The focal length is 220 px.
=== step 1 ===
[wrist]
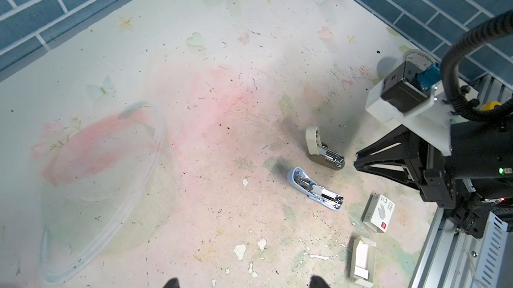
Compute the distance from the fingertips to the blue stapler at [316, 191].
0.297 m.
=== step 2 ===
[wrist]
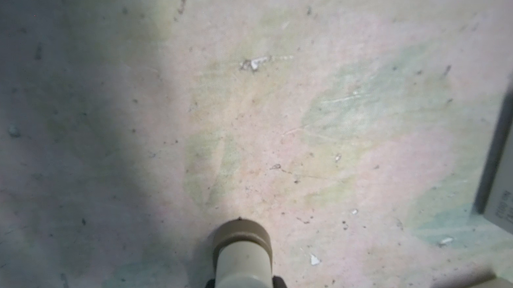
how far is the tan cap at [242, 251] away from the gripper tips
0.021 m.
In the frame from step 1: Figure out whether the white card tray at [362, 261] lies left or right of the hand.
Right.
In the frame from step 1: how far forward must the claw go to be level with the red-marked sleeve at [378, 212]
0.230 m.
